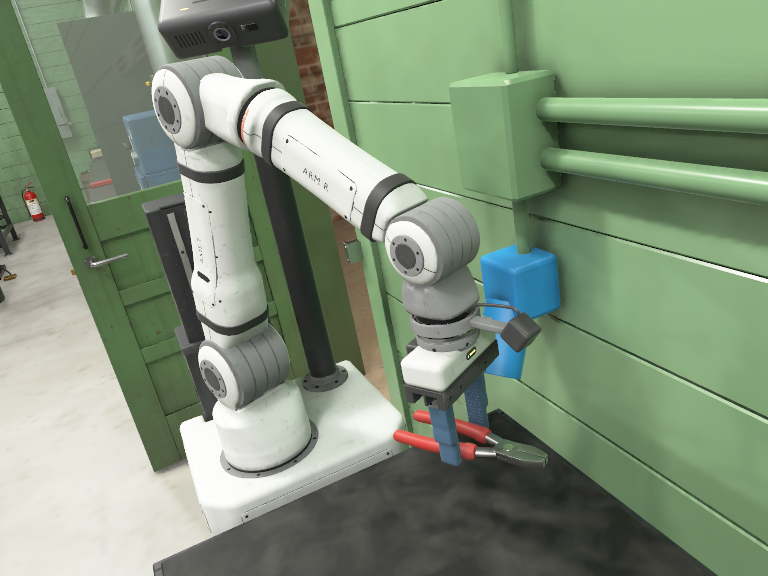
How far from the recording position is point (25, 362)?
3766mm

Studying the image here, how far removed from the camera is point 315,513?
72.6 cm

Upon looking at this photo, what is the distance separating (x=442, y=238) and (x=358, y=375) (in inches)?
27.05

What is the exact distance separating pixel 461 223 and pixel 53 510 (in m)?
2.413

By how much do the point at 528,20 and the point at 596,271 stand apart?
1.228ft

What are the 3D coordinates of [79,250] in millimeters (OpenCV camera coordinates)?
(-1045, -129, 2113)

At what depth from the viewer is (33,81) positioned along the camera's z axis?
1.930m

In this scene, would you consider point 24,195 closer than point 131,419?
No

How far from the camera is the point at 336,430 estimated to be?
1028mm

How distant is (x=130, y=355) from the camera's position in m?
2.285

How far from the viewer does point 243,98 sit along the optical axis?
65.0 centimetres

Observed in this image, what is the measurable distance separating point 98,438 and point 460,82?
252.9 cm

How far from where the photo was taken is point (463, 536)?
0.653 m

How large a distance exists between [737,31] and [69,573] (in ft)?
7.581

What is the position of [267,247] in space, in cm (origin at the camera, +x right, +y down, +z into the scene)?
(-46.3, -16.1, 244.6)

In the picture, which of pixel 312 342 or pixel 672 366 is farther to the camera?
pixel 312 342

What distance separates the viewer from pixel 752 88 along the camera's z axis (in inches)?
24.09

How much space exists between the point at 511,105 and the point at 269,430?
59.6cm

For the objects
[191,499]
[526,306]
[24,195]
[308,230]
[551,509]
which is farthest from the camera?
[24,195]

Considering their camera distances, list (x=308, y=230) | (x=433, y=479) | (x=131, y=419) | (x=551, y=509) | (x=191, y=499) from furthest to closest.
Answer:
(x=131, y=419)
(x=308, y=230)
(x=191, y=499)
(x=433, y=479)
(x=551, y=509)

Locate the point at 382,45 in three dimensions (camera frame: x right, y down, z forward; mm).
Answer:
(-3, -516, 1311)

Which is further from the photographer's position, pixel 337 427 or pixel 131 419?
pixel 131 419

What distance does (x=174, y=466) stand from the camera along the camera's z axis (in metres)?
2.475
